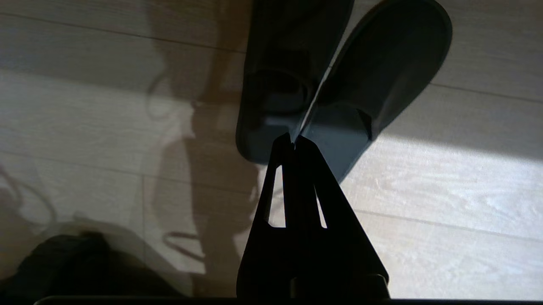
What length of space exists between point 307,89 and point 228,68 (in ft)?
0.341

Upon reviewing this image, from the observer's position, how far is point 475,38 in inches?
12.52

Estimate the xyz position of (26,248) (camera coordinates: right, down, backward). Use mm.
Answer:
(-433, 168, -475)

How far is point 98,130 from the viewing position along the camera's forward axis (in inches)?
15.38

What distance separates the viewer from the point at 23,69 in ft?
1.198

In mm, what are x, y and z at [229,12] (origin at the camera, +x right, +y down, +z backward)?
(-52, -169, -328)

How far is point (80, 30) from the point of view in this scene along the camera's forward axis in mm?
343

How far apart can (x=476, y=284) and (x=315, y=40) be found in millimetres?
470

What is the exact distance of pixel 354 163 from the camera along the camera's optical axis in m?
0.368

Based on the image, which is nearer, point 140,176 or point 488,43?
point 488,43

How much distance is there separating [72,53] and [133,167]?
0.170 meters

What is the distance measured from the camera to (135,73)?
0.359 metres

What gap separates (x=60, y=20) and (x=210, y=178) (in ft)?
0.908

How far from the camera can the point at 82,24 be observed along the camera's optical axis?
13.40 inches

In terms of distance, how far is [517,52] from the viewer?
32.1 centimetres

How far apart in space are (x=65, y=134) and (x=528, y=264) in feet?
2.418

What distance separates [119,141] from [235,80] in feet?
0.634

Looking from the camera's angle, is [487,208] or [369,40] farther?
[487,208]

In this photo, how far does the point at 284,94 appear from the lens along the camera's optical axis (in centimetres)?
33.7

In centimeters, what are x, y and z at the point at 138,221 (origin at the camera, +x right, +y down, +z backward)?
(-21.8, 11.1, -44.2)

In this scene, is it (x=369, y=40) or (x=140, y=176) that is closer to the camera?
(x=369, y=40)
